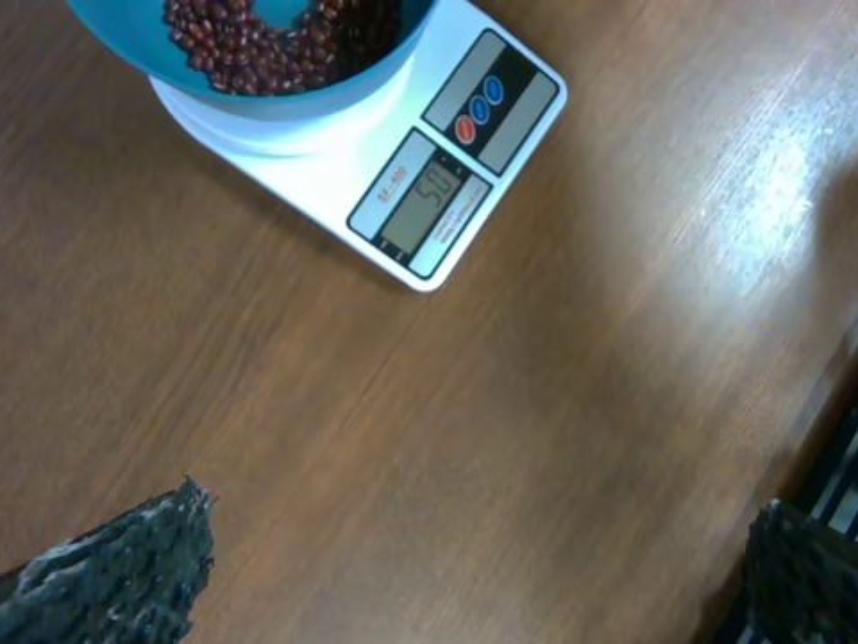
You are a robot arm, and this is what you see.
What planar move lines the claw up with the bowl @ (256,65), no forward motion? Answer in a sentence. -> The planar move that aligns the end effector with the bowl @ (256,65) is 117 millimetres to the left and 61 millimetres up.
